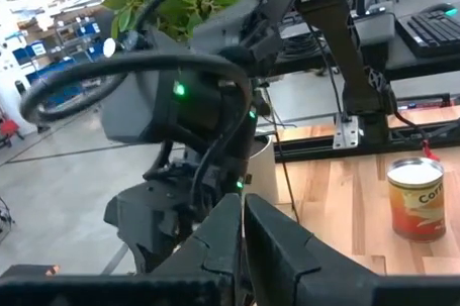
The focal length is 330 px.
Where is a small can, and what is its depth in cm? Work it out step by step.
Position in the image: (415, 174)
Opposite edges: (414, 157), (417, 241)
Span in the image = sqrt((417 - 414)**2 + (241 - 157)**2) = 84 px
Physical span ~ 11.8 cm
Depth = focal length * physical span / span in the image = 330 * 11.8 / 84 = 46.4 cm
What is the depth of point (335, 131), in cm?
80.7
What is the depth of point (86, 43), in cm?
583.6
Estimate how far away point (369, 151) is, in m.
0.693
